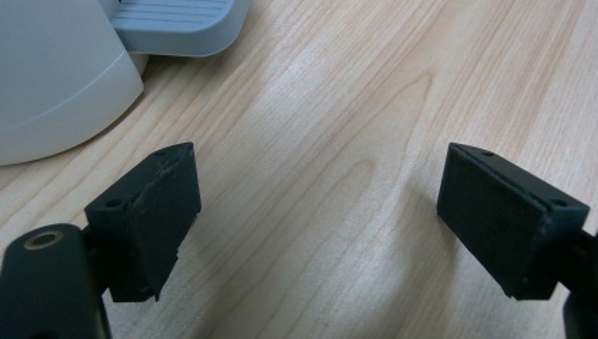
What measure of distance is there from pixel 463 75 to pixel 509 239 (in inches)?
3.32

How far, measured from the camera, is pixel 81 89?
92 mm

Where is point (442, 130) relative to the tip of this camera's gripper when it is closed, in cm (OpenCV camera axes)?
(4.4, -1.7, 0.4)

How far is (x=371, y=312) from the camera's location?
9.0 cm

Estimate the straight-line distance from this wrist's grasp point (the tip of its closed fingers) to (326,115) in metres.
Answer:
0.024

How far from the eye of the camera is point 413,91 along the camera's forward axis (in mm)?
123

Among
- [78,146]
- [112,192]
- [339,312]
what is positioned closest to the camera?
[112,192]

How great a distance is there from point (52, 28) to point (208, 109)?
0.051 metres

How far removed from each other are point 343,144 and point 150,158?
0.212 ft

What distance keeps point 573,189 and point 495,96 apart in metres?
0.043

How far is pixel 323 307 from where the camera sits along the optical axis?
9.0cm

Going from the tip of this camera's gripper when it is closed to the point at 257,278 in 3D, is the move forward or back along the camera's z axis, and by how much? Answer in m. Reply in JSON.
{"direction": "back", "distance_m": 0.018}

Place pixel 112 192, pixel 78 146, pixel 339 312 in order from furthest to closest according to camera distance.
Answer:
pixel 78 146, pixel 339 312, pixel 112 192

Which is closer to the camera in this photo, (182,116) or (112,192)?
(112,192)

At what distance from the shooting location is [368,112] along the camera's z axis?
4.68 inches

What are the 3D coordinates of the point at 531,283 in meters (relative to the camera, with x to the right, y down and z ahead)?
(0.049, 0.024, 0.064)

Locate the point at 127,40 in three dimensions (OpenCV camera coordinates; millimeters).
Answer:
(-56, -42, 98)

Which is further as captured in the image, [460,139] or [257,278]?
[460,139]

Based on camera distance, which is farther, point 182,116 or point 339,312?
point 182,116

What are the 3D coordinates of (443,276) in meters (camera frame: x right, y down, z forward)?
(0.045, 0.033, 0.094)

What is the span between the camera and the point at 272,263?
0.095m

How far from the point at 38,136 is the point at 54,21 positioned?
38mm

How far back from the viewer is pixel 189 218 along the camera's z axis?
86mm

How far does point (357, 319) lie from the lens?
8.9 centimetres

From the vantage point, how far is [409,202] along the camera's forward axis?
0.104m

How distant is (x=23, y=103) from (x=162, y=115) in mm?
41

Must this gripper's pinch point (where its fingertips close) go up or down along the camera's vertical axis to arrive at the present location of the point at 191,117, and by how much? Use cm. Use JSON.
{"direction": "up", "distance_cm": 2.2}
